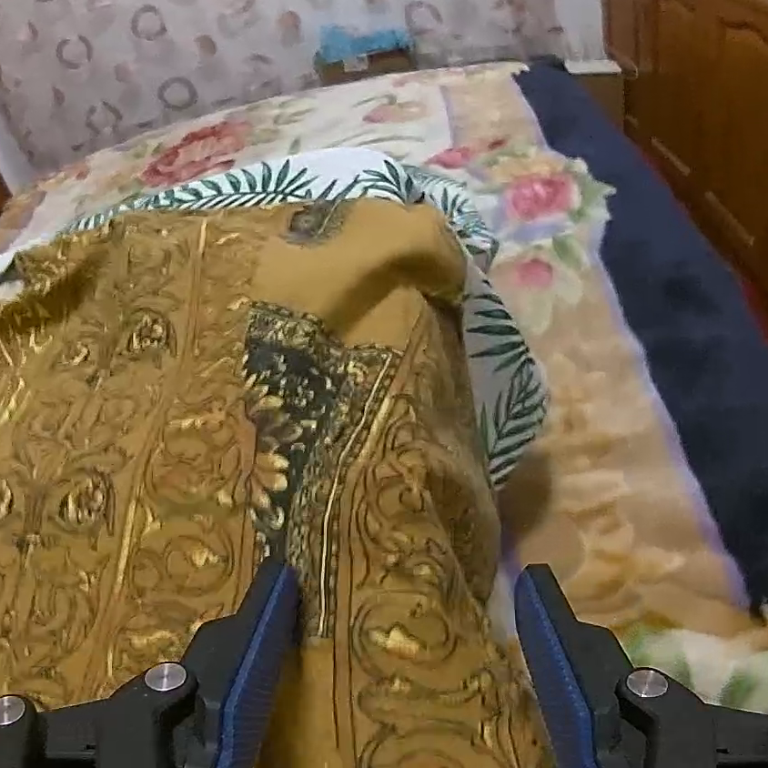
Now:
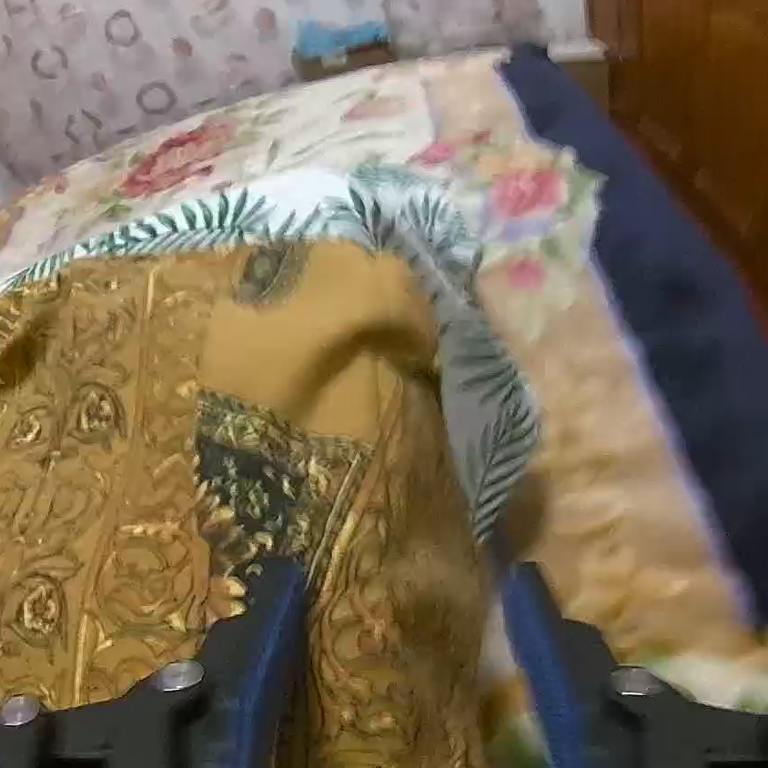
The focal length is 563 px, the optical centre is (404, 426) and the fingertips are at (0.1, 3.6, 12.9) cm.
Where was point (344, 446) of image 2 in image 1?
[378, 350]
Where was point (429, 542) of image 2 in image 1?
[455, 441]
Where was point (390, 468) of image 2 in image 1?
[418, 368]
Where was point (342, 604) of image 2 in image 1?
[382, 465]
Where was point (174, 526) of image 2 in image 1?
[221, 415]
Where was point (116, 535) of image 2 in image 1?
[164, 429]
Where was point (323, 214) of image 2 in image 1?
[362, 182]
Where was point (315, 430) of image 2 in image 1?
[352, 342]
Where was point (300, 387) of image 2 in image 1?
[342, 305]
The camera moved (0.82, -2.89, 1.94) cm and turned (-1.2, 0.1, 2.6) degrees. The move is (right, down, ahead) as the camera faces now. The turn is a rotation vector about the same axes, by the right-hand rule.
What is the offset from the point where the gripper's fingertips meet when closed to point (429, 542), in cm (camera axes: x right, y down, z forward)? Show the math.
In image 1: (455, 441)
Lens distortion: small
Without the rotation = (455, 441) rotated by (1.2, -0.1, -2.6) degrees = (454, 427)
Shift in y = 427 - 542 = -115 px
Pixels from centre = 427 - 426 = 1 px
Depth = (focal length * move down - pixels from centre * move ahead) / shift = (563 * (-2.89) - 1 * 1.94) / (-115) = (-1627.07 - 1.94) / (-115) = -1629.01 / (-115) = 14.2 cm
Right of the camera = (x - centre x) * depth / focal length = (429 - 404) * 14.2 / 563 = 0.6 cm
Down from the camera = (y - centre y) * depth / focal length = (542 - 426) * 14.2 / 563 = 2.9 cm
From the fingertips = (right, down, depth) - fingertips = (0.6, 2.9, 14.2) - (0.1, 3.6, 12.9) = (0.5, -0.7, 1.3) cm
If I closed now, would that point be between the fingertips? maybe
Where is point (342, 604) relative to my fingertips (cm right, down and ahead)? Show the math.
In image 1: (382, 465)
Lens distortion: small
Without the rotation = (382, 465) rotated by (1.2, -0.1, -2.6) degrees = (383, 454)
Shift in y = 454 - 604 = -150 px
Pixels from centre = 454 - 426 = 28 px
Depth = (focal length * move down - pixels from centre * move ahead) / shift = (563 * (-2.89) - 28 * 1.94) / (-150) = (-1627.07 - 54.32) / (-150) = -1681.39 / (-150) = 11.2 cm
Right of the camera ≈ -1.3 cm
Down from the camera ≈ 3.7 cm
From the fingertips = (right, down, depth) - fingertips = (-1.3, 3.7, 11.2) - (0.1, 3.6, 12.9) = (-1.4, 0.1, -1.7) cm
If I closed now, would that point be between the fingertips? yes
